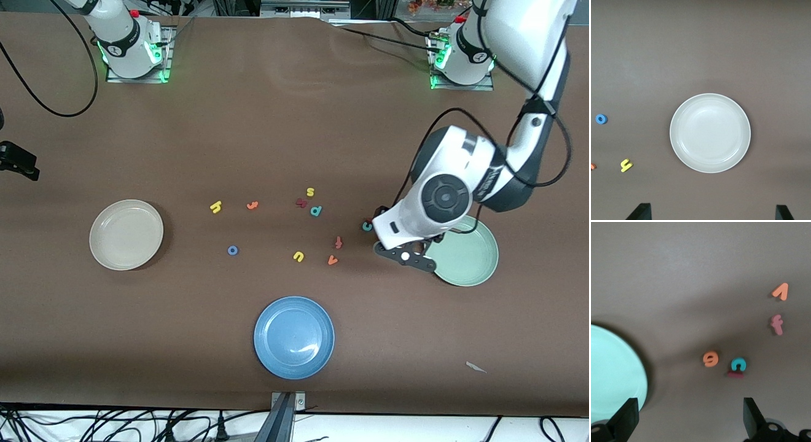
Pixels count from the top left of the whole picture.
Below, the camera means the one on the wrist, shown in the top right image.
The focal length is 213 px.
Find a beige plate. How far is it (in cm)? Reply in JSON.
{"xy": [710, 133], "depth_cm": 53.9}
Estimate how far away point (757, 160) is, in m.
0.551
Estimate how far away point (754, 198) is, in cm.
56.7
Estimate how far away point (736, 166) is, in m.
0.555
